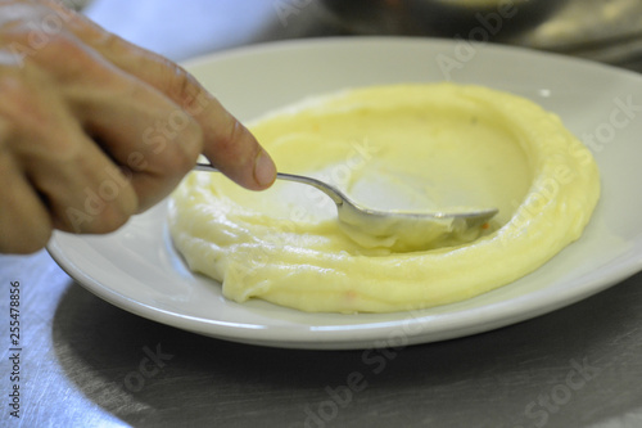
1. If I'm looking through this camera, how far away is the spoon handle, in inches? Tell me briefly.
16.9 inches.
2. Distance of the metal spoon from the lens, in inches? Answer in a sentence.
I'd say 16.9 inches.
3. So how far away from us is the creamy food at (389,176) in this picture, in inches? Tell me briefly.
Somewhere near 19.4 inches.
4. I'd like to know the distance between the creamy food at (389,176) and the metal spoon at (394,220). Answer in inches. Tell me briefly.
Approximately 2.6 inches.
5. how long is the creamy food at (389,176) actually, not in the image
Answer in inches. Answer in a sentence.
It measures roughly 7.4 inches.
